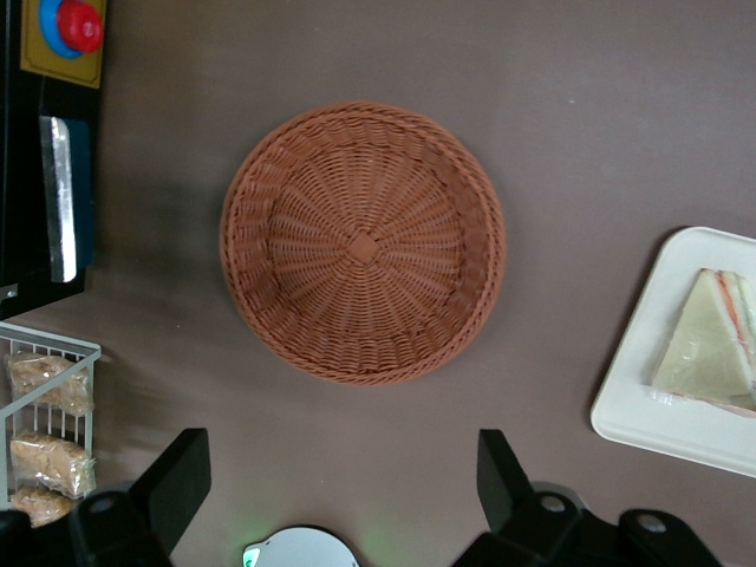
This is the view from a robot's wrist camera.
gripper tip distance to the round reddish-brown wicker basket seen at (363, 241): 35.9 centimeters
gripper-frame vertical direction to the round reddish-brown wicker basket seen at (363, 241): up
